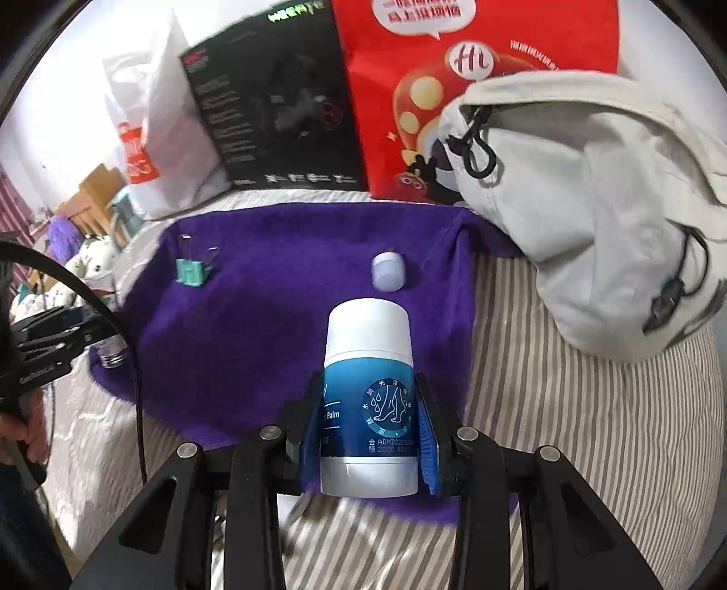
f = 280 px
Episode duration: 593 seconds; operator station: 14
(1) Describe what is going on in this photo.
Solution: A black gripper holds a white bottle with a blue label above a purple cloth or shallow bin on a striped surface. A teal binder clip and a small white cylindrical object rest on the purple material, and a pale grey bag lies to the right. Behind are a black box, a red package and a white plastic bag, and at the left edge a hand holds another black device.
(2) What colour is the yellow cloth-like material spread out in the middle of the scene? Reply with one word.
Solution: Purple
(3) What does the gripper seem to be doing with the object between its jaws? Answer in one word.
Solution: Holding
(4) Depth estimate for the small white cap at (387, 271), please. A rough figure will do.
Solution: 0.20 m
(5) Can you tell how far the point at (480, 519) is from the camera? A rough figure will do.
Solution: 0.04 m
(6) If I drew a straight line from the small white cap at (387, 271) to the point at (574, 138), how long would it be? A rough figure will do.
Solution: 0.15 m
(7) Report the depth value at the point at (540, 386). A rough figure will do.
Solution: 0.16 m
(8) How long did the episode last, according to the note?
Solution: 593 seconds
